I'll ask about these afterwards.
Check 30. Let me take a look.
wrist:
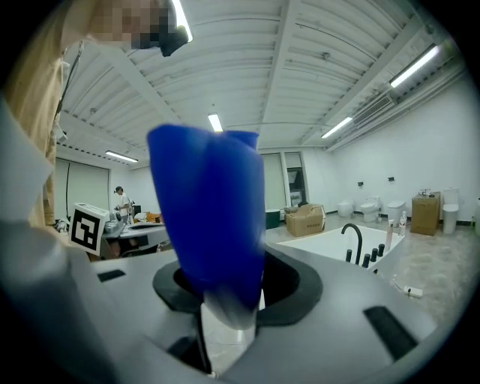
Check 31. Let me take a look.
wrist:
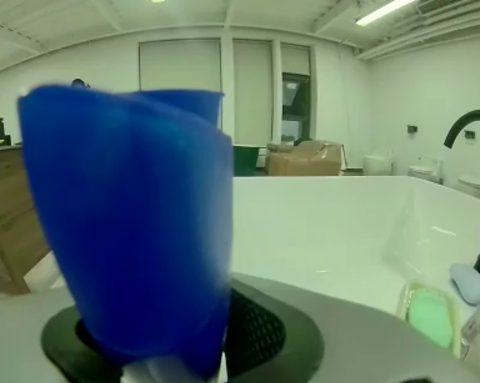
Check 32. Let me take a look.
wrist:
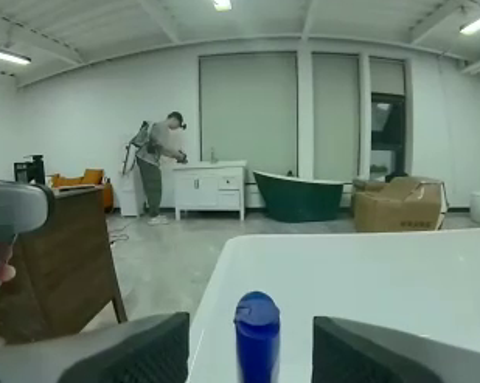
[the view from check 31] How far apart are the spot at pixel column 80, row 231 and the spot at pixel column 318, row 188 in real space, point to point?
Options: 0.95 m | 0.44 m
0.95 m
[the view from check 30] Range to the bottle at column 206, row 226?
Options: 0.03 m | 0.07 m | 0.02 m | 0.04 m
0.07 m
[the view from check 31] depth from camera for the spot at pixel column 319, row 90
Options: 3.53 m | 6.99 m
3.53 m
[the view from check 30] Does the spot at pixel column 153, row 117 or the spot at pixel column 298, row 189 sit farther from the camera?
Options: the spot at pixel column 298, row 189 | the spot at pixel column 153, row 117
the spot at pixel column 298, row 189
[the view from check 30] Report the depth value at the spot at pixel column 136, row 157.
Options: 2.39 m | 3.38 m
3.38 m
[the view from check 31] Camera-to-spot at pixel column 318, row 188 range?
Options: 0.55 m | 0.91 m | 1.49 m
0.91 m
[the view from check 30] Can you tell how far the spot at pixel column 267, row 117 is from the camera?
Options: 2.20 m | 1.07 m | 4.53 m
2.20 m
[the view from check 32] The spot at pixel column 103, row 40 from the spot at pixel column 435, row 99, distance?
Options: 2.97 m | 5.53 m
5.53 m
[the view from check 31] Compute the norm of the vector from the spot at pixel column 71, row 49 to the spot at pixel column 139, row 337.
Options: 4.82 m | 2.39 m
4.82 m
